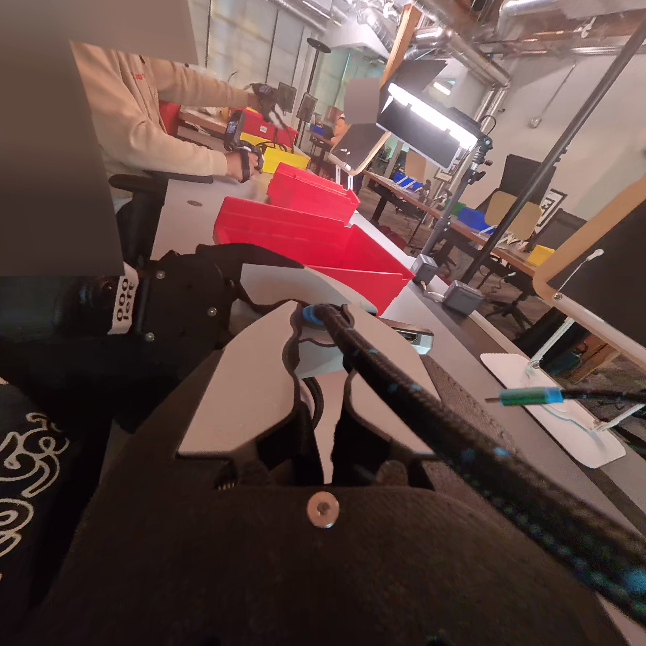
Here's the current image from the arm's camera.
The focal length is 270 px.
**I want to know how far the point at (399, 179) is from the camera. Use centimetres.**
approx. 303.0 cm

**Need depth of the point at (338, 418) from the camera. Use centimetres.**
approx. 31.2 cm

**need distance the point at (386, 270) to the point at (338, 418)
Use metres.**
approx. 0.311 m

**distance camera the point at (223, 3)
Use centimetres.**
approx. 468.3 cm

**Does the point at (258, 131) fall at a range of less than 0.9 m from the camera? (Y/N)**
N

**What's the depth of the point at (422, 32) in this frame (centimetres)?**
approx. 421.6 cm

